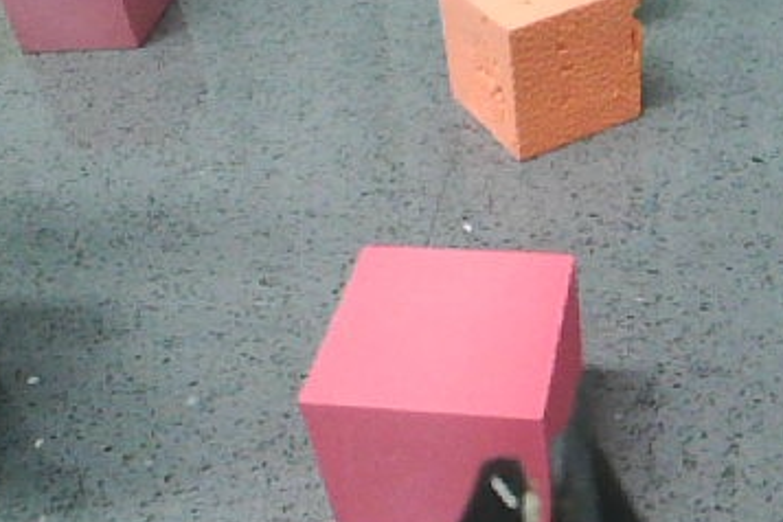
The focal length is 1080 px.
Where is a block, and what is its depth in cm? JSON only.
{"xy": [448, 365], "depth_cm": 27.2}
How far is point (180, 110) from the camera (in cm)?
49.3
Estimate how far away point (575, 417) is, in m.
0.303
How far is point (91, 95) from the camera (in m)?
0.510
